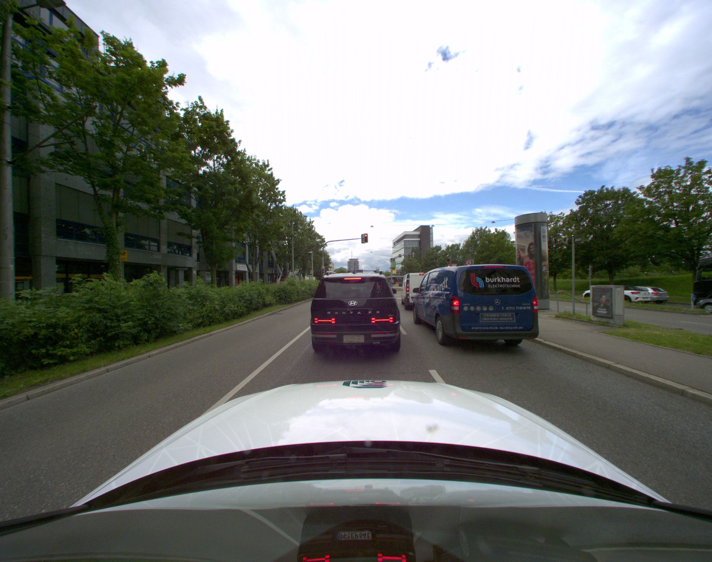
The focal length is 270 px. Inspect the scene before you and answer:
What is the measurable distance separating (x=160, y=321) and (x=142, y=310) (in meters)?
0.53

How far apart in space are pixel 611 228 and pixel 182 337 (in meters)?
41.7

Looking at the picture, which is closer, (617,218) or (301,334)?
(301,334)

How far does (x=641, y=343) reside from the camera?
18.8ft

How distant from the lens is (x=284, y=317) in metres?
12.4

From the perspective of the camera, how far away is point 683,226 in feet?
67.2

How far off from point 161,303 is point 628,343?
11439mm

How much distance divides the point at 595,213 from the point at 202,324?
135ft

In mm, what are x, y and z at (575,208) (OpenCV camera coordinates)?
(27588, -8981, 34249)

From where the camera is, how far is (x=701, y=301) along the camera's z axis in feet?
55.5

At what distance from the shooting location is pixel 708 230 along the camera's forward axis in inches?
811

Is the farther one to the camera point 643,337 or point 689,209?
point 689,209

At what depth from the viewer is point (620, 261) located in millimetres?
33864

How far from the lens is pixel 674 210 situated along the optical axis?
21299 mm

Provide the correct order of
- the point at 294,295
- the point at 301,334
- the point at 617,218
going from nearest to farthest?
the point at 301,334 → the point at 294,295 → the point at 617,218

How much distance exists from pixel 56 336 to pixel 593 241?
43.5m

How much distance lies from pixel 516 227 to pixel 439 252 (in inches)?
2068

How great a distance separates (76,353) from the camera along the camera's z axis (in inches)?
207

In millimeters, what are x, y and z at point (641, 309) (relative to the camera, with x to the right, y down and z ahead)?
(18693, 2000, 17768)

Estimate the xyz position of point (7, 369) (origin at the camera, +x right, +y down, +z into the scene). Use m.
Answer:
(-5.94, 1.50, 4.47)

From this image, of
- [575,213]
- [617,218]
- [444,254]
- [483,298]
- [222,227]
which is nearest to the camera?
[483,298]

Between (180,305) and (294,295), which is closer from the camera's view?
(180,305)

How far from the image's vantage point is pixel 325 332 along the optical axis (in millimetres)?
5052
